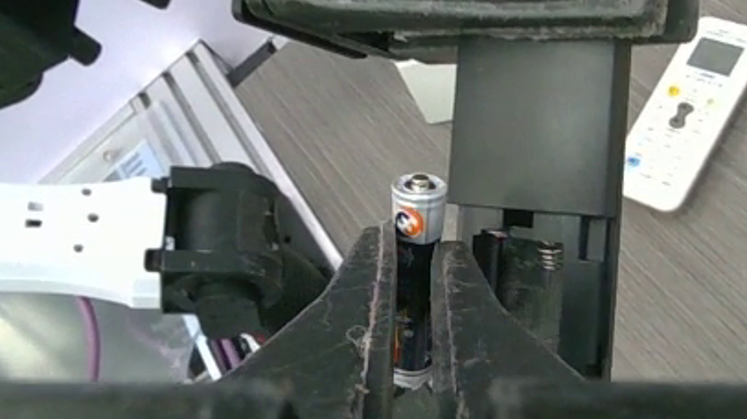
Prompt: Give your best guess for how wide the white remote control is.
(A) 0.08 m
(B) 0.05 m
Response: B

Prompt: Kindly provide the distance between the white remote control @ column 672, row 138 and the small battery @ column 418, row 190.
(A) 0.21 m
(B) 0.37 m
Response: B

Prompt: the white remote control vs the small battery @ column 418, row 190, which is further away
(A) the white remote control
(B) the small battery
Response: A

